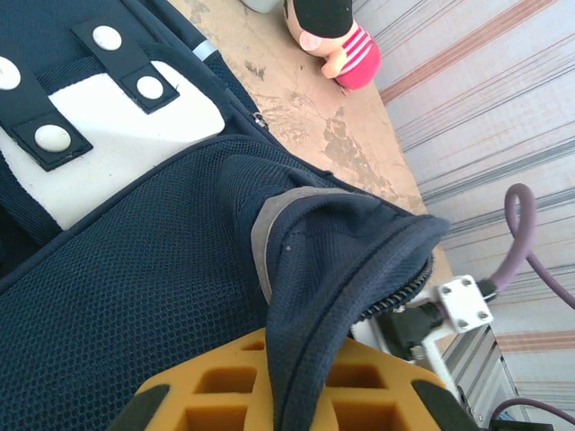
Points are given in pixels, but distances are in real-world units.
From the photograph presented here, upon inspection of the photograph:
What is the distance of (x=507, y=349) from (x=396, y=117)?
0.49m

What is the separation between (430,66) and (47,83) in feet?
2.18

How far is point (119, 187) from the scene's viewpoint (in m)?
0.16

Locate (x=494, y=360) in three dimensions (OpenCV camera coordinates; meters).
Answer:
(0.376, 0.259, 0.624)

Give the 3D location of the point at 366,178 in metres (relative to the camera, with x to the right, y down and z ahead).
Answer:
(0.119, -0.054, 0.516)

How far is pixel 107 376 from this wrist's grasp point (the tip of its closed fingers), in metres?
0.06

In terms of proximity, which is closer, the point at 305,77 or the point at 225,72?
the point at 225,72

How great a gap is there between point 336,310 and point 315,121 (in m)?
0.44

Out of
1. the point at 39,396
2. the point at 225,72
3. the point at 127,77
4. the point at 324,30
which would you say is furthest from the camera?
the point at 324,30

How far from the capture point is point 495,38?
0.58 metres

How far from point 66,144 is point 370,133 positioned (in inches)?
19.40

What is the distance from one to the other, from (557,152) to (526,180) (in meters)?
0.06

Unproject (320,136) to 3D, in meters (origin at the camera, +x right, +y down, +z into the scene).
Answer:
(0.048, -0.104, 0.469)

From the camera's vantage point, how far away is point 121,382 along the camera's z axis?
104mm

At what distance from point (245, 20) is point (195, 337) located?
1.417 ft

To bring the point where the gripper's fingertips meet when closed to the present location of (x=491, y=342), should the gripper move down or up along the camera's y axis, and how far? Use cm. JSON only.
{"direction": "down", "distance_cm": 20.0}

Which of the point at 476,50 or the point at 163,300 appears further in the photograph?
the point at 476,50

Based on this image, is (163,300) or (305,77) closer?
(163,300)

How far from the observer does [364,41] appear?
501mm

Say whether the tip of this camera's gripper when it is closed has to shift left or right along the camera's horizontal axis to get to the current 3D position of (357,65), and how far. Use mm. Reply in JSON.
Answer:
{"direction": "right", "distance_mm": 103}

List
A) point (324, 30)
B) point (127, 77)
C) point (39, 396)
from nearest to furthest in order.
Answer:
point (39, 396)
point (127, 77)
point (324, 30)

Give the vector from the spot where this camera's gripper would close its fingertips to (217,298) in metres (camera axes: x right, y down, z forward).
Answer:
(-0.025, -0.006, 0.029)

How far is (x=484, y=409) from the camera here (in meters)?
0.54

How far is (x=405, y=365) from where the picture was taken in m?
0.07

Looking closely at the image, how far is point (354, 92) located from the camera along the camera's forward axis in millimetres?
581

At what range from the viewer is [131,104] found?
0.18 m

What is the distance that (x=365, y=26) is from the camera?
73.3 centimetres
